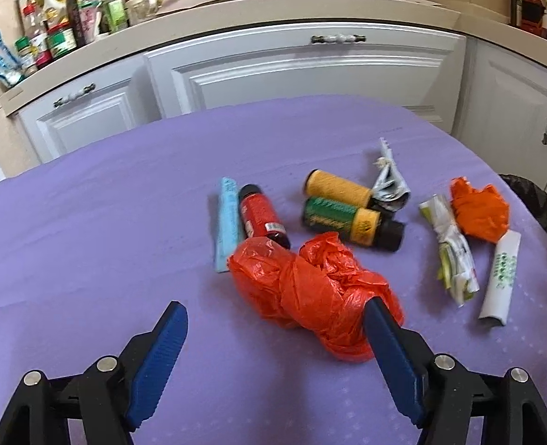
Which one is more in the foreground, the flat light-blue sachet seen at (227, 222) or point (360, 319)? Answer in a sentence.
Answer: That's point (360, 319).
Where along the depth axis is point (159, 260), counting from the camera? Tell me briefly.
Answer: About 7.7 inches.
Along the viewing direction, how far away is point (142, 26)? Answer in a sentence.
Answer: It's roughly 17.1 inches from the lens.
Calculate the distance from the purple tabletop seen at (60, 245) to the knotted red plastic bag seen at (313, 292). Tell me briefly.
Answer: Somewhere around 9.5 inches.
The purple tabletop seen at (60, 245) and the knotted red plastic bag seen at (313, 292): which is further from the camera? Answer in a sentence.
Answer: The purple tabletop is farther.
Work out how far the orange-yellow bottle seen at (338, 189) is from the flat light-blue sachet seen at (227, 222). Tell me briefly.
Answer: Around 3.3 inches, point to point.
